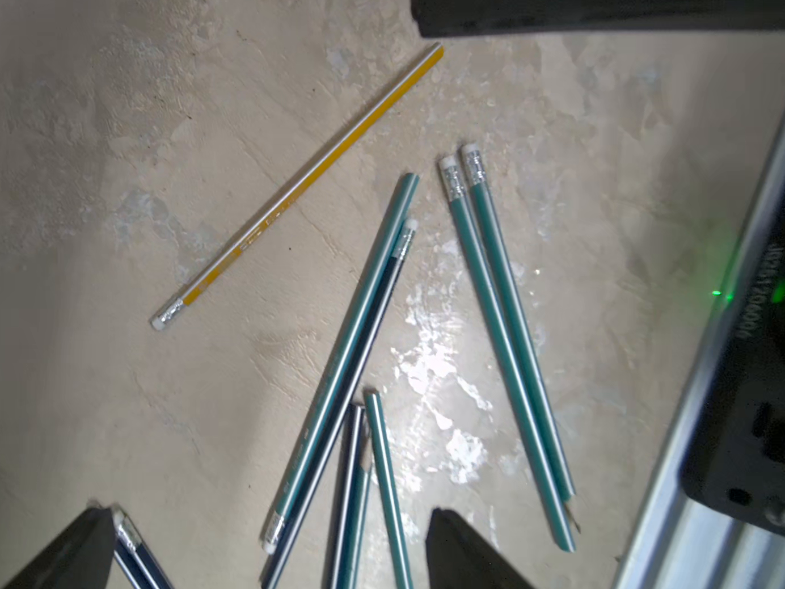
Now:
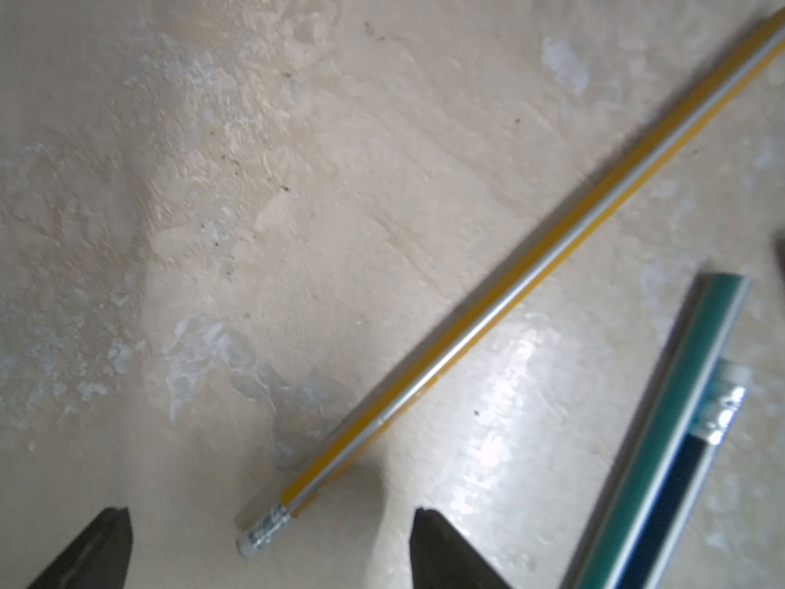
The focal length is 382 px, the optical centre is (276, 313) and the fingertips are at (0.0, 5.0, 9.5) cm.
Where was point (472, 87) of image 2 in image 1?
[291, 70]
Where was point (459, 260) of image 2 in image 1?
[282, 163]
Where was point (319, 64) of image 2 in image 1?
[211, 50]
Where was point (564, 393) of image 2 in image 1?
[335, 238]
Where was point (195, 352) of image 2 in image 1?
[133, 210]
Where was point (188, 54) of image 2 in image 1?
[137, 37]
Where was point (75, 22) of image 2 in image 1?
[71, 12]
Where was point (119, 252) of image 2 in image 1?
[89, 149]
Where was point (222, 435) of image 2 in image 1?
[146, 261]
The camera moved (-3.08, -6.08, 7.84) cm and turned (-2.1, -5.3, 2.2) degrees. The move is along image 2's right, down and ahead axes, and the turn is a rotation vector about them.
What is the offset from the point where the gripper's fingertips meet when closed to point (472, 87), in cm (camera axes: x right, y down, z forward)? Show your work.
In image 1: (291, 70)
Lens distortion: small
With the camera's turn undone = (291, 70) rotated by (2.1, 5.3, -2.2) degrees = (317, 47)
Parallax in x = 317 - 472 = -155 px
Pixels from centre = 317 - 276 = 41 px
Depth = (focal length × move right - pixels from centre × move ahead) / parallax = (382 × (-3.08) - 41 × 7.84) / (-155) = (-1176.56 - 321.44) / (-155) = -1498 / (-155) = 9.7 cm
Right of the camera ≈ 5.0 cm
Down from the camera ≈ -5.4 cm
From the fingertips = (right, down, depth) - fingertips = (5.0, -5.4, 9.7) - (0.0, 5.0, 9.5) = (5.0, -10.4, 0.2) cm
Is that point where the fingertips would close? no
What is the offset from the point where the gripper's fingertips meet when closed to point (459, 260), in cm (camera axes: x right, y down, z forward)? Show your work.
In image 1: (282, 163)
Lens distortion: small
With the camera's turn undone = (282, 163) rotated by (2.1, 5.3, -2.2) degrees = (312, 145)
Parallax in x = 312 - 459 = -147 px
Pixels from centre = 312 - 276 = 36 px
Depth = (focal length × move right - pixels from centre × move ahead) / parallax = (382 × (-3.08) - 36 × 7.84) / (-147) = (-1176.56 - 282.24) / (-147) = -1458.8 / (-147) = 9.9 cm
Right of the camera = (x - centre x) × depth / focal length = (459 - 276) × 9.9 / 382 = 4.7 cm
Down from the camera = (y - centre y) × depth / focal length = (260 - 313) × 9.9 / 382 = -1.4 cm
From the fingertips = (right, down, depth) - fingertips = (4.7, -1.4, 9.9) - (0.0, 5.0, 9.5) = (4.7, -6.4, 0.4) cm
Is that point where the fingertips would close? no
